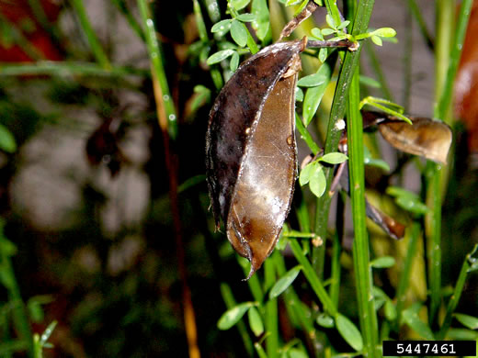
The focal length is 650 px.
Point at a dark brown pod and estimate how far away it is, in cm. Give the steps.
Position in the image: (254, 150)
Edge pixels: (248, 276), (267, 47)
Apparent size = sqrt((267 - 248)^2 + (276 - 47)^2) = 230 px
Real size: about 3.6 cm
Distance from the camera = focal length * real size / apparent size = 650 * 3.6 / 230 = 10.2 cm
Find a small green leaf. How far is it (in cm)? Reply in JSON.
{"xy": [413, 205], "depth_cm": 14.7}
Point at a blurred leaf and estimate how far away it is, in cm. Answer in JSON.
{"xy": [349, 332], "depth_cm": 13.1}
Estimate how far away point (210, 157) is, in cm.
10.3
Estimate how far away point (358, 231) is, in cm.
12.2
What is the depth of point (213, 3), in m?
0.120
